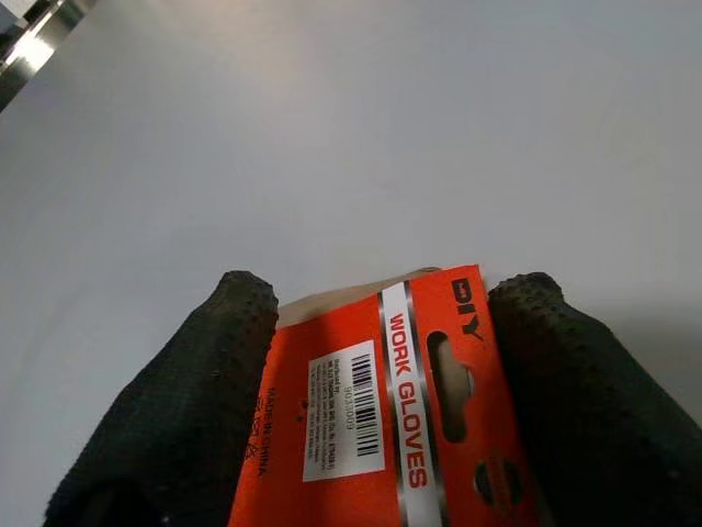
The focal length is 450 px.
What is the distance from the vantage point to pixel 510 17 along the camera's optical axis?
0.540ft

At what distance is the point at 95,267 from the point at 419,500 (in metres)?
0.19

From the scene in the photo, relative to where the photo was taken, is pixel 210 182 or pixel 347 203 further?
pixel 210 182

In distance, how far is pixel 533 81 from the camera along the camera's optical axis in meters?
0.14

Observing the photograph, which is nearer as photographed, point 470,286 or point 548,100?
point 470,286

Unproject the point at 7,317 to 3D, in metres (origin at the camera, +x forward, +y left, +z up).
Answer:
(0.223, 0.174, -0.030)

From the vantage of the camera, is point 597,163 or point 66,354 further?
point 66,354

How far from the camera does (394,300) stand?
109mm

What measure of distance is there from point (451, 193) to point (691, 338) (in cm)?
7.0

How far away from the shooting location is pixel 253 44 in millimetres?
273

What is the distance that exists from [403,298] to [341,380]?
0.02m

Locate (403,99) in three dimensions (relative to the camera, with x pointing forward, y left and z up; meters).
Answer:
(0.168, -0.020, 0.061)

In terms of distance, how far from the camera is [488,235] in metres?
0.12

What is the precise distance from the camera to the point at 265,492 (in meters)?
0.10

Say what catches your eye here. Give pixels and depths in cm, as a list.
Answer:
- orange glove card [395,428]: 9.0 cm

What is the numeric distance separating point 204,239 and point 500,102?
12.2cm

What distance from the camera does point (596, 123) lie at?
121mm

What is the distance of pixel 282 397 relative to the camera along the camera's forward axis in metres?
0.11
